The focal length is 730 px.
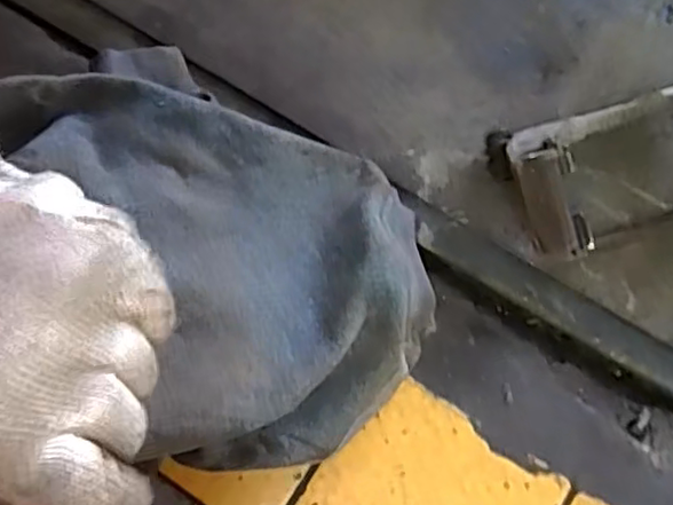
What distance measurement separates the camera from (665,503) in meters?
0.502

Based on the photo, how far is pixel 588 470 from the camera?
1.663ft

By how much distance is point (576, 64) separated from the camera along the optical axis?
61.0cm

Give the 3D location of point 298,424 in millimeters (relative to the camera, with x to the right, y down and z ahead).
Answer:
(-24, 108, 463)

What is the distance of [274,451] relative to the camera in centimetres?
46.4

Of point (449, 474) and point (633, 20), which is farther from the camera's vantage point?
point (633, 20)

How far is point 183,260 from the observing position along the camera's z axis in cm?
45.3

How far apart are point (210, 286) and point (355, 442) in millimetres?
154

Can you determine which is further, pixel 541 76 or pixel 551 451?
pixel 541 76

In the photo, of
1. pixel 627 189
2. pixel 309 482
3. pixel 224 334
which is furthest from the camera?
pixel 627 189

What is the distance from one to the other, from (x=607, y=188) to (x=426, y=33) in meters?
0.193

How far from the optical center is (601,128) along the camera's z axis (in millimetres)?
563

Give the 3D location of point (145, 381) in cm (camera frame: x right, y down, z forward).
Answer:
(-6.8, 4.6, 25.9)

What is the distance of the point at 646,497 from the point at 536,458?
76 millimetres

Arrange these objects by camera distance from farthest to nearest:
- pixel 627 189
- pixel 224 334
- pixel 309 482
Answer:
pixel 627 189
pixel 309 482
pixel 224 334

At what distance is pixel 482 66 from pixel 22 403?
1.588 ft

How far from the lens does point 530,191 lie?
0.509m

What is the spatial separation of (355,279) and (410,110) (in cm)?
19.4

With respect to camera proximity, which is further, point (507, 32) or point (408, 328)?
point (507, 32)

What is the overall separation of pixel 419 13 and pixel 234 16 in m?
0.156

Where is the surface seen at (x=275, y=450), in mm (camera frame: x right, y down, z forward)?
(-39, 125, 464)

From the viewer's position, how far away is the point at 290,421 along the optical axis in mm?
461

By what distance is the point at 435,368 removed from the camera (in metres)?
0.526
